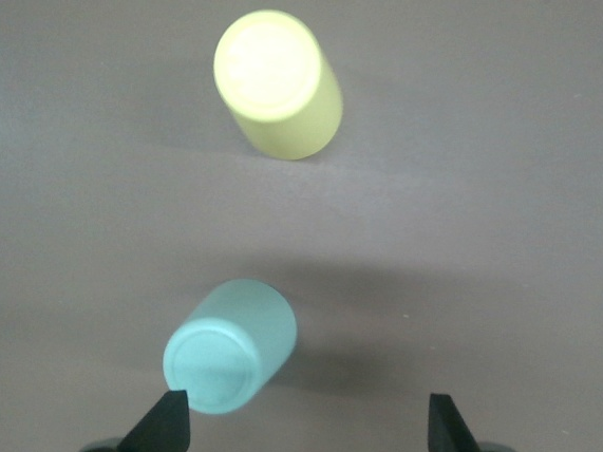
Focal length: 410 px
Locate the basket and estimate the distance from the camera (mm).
The camera can't see the basket from here.
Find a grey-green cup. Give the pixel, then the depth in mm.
(231, 349), 222 mm
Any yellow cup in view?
yep
